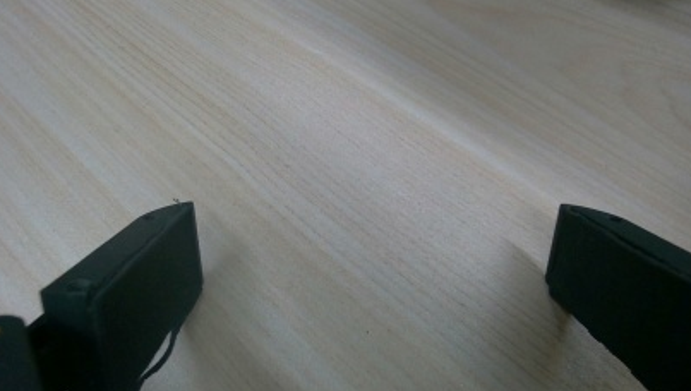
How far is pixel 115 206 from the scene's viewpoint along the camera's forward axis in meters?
0.108

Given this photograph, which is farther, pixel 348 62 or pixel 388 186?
pixel 348 62

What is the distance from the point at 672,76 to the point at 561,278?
104 mm

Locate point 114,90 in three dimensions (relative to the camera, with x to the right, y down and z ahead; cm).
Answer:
(-8.1, -3.7, 12.7)

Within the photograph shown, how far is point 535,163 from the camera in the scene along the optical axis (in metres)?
0.117

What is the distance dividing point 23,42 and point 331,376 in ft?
0.536

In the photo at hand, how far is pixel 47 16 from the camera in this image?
0.471ft

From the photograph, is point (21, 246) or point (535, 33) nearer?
point (21, 246)

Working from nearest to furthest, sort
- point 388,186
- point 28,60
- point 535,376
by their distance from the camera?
1. point 535,376
2. point 388,186
3. point 28,60

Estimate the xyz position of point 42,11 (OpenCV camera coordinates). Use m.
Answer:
(-0.121, -0.074, 0.145)

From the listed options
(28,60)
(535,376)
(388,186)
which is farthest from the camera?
(28,60)

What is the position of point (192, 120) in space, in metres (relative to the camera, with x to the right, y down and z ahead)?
(-0.051, -0.025, 0.122)

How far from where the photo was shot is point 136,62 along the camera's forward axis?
0.133 metres

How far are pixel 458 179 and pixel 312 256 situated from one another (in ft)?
0.163

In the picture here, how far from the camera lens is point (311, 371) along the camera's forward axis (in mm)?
89

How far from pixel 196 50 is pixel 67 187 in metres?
0.064

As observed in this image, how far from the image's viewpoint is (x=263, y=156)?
11.6 cm

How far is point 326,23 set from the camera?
0.143 meters

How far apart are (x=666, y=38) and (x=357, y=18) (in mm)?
117

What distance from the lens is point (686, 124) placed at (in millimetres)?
124

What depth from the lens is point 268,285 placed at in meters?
0.098
